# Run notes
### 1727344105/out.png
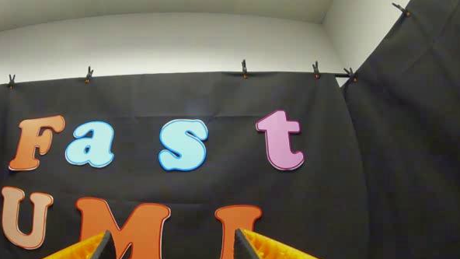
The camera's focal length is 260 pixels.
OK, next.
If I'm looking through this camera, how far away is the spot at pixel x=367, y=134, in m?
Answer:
1.02 meters
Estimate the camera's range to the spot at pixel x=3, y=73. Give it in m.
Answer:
1.58 meters
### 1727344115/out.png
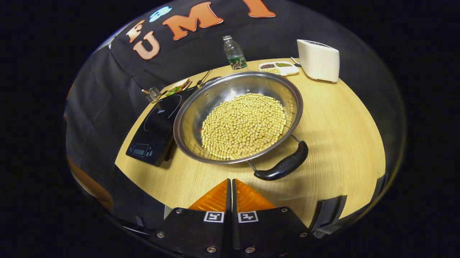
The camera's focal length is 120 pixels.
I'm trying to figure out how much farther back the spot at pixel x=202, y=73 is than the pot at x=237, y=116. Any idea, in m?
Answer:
0.40 meters
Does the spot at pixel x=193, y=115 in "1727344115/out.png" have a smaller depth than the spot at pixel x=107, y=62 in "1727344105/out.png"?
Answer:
yes
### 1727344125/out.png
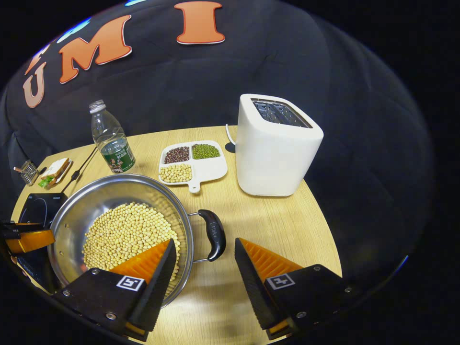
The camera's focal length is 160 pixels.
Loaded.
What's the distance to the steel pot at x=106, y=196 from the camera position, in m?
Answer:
0.22 meters
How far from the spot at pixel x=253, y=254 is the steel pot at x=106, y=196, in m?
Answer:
0.28 meters
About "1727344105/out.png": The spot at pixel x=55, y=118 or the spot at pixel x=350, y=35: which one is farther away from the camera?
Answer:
the spot at pixel x=350, y=35
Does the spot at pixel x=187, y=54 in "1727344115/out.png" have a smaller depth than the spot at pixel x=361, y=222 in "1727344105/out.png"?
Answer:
yes
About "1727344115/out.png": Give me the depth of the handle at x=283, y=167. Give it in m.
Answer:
0.11 meters
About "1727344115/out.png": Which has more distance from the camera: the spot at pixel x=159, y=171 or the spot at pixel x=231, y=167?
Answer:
the spot at pixel x=159, y=171
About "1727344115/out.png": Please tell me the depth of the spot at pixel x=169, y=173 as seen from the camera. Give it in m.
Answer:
0.24 meters
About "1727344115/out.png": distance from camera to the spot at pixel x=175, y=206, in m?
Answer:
0.17 meters
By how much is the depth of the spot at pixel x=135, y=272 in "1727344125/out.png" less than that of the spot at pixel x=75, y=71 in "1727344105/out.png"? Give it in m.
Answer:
1.65 meters
